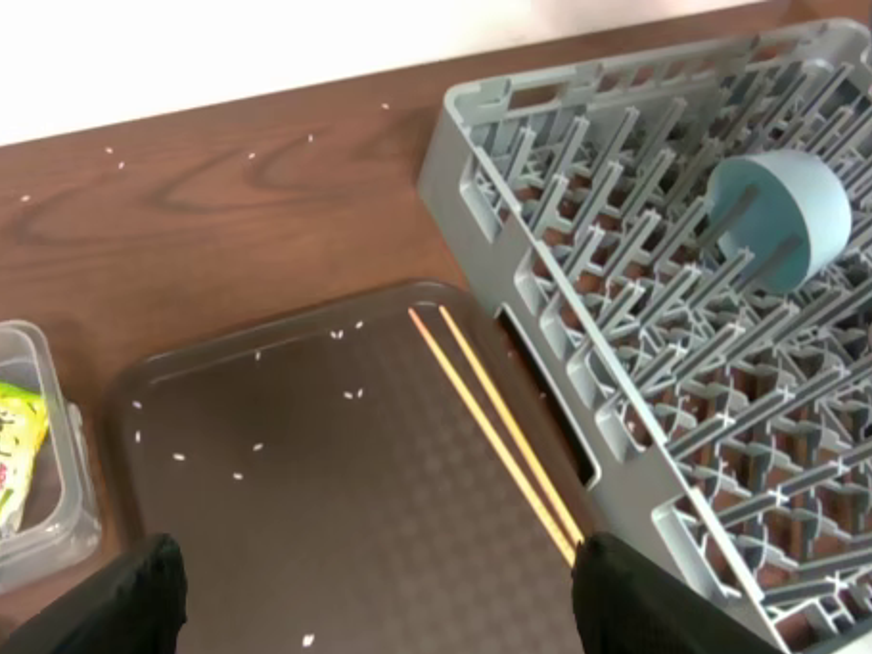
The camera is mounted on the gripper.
Would you say the brown serving tray at x=342, y=507 is left or right of the gripper?
A. left
B. right
-> A
remaining TCP advance to the brown serving tray at x=342, y=507?
A. 259 millimetres
B. 469 millimetres
-> A
